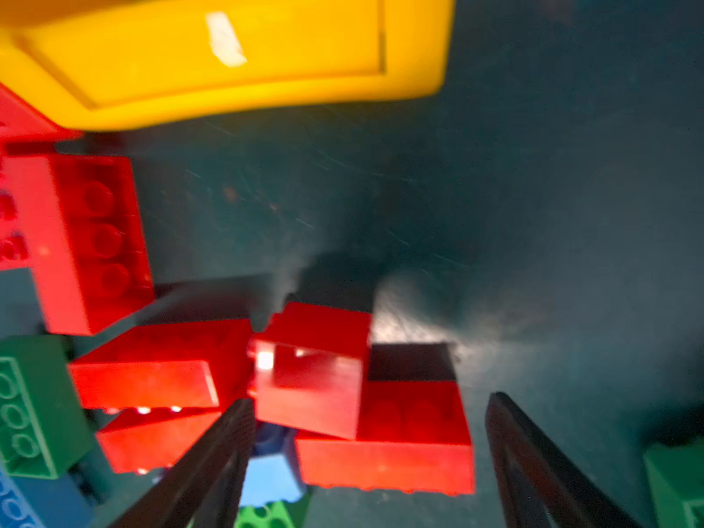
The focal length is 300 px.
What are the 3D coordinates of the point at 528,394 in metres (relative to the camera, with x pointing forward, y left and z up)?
(0.129, -0.076, -0.052)

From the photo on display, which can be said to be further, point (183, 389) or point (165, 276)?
point (165, 276)

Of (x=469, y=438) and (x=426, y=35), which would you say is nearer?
(x=426, y=35)

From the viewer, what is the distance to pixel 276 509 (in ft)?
0.46

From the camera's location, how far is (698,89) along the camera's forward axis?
91 millimetres

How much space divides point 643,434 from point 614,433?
0.035 feet

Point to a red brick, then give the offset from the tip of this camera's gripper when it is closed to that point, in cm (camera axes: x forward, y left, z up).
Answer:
[315,388], offset (0.9, 1.3, 0.5)

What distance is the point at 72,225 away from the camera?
11.2 centimetres

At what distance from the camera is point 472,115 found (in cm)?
10.4

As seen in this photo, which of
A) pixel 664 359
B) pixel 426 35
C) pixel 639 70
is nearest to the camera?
pixel 426 35

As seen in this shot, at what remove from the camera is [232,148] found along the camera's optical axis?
0.12 meters

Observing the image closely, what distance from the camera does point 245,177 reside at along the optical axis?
0.12 meters

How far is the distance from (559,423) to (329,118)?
0.504 ft

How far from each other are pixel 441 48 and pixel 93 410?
233 mm

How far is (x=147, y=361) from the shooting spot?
115 mm

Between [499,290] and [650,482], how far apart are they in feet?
0.35

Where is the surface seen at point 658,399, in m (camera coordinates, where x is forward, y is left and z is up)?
(0.120, -0.124, -0.051)

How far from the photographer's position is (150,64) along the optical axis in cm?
8.0
